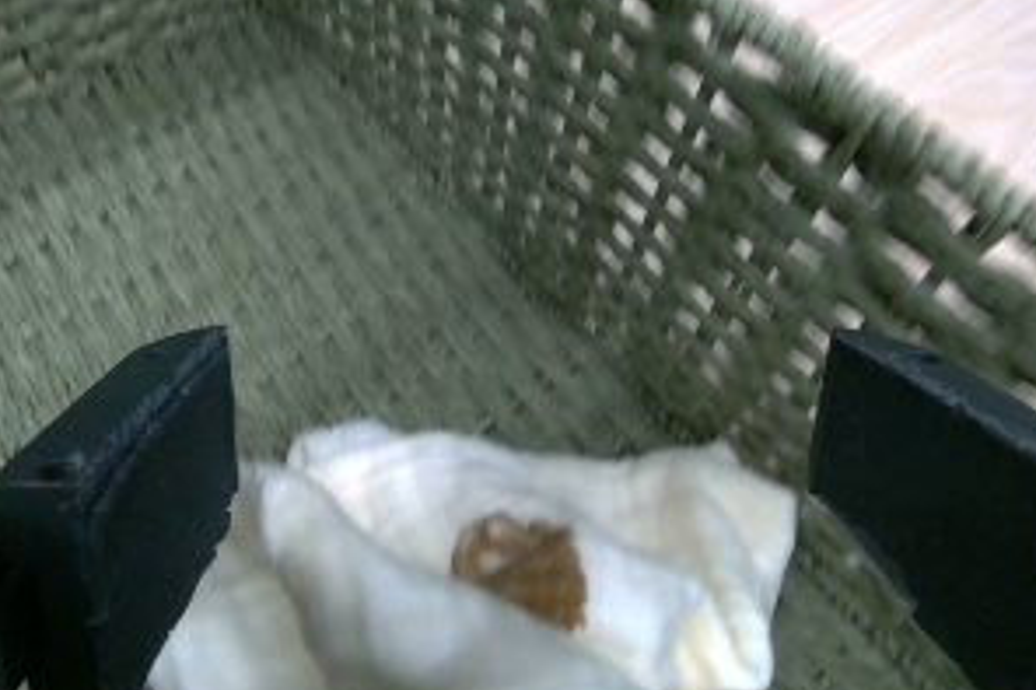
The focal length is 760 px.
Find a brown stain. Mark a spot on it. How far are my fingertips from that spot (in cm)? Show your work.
Where the fingertips would meet: at (523, 373), depth ≈ 11.4 cm
Brown stain: at (519, 569), depth ≈ 15.9 cm
Ahead = object depth - fingertip depth = 15.9 - 11.4 = 4.5 cm
Right of the fingertips ≈ 0.3 cm
Down from the fingertips ≈ 4.4 cm
Straight-line distance = sqrt(ahead^2 + right^2 + down^2) = sqrt(4.5^2 + 0.3^2 + 4.4^2) = 6.3 cm
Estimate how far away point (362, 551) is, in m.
0.155
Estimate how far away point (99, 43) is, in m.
0.262
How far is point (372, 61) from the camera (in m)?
0.243
